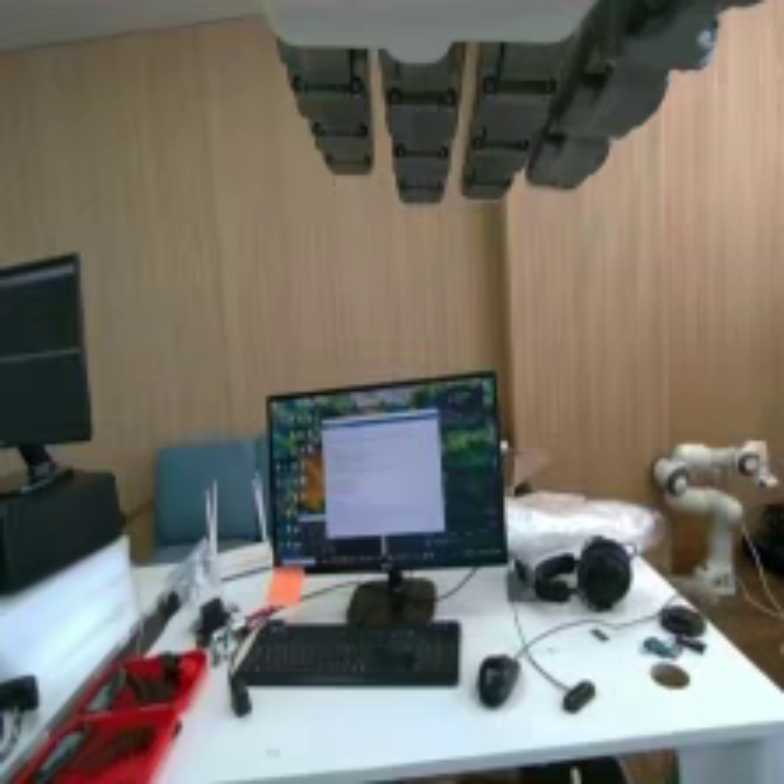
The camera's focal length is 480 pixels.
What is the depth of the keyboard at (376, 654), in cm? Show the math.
Actual span ≈ 42.1 cm
Edge pixels: (250, 654), (456, 654)
Span in pixels = 456 − 250 = 206 px
Depth = focal length × actual span ÷ span in pixels = 480 × 42.1 ÷ 206 = 98.1 cm
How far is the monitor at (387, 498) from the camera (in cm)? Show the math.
Actual span ≈ 52.1 cm
Edge pixels: (275, 505), (502, 491)
Span in pixels = √((502 − 275)² + (505 − 491)²) = 227 px
Depth = focal length × actual span ÷ span in pixels = 480 × 52.1 ÷ 227 = 110.2 cm
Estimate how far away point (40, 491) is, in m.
1.116
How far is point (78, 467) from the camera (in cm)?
273.7
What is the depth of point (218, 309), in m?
2.723
